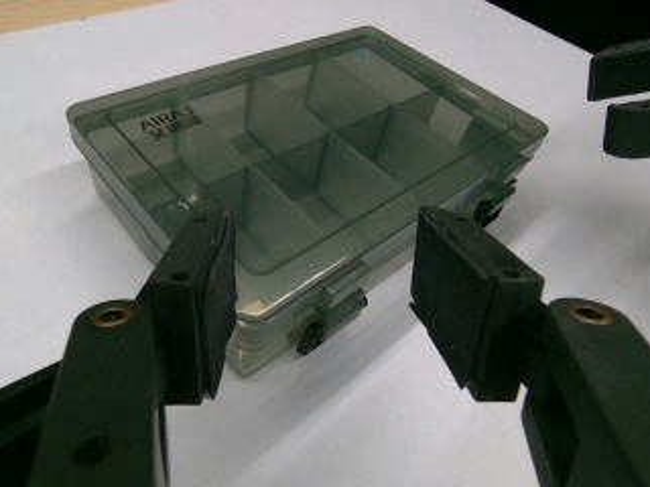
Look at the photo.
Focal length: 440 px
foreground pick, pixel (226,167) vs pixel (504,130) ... Pixel (226,167)
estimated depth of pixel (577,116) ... 0.360 metres
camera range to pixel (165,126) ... 0.191 metres
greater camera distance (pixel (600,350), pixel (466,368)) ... Pixel (466,368)
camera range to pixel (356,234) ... 0.164 metres
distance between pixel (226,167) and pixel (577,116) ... 0.307 metres
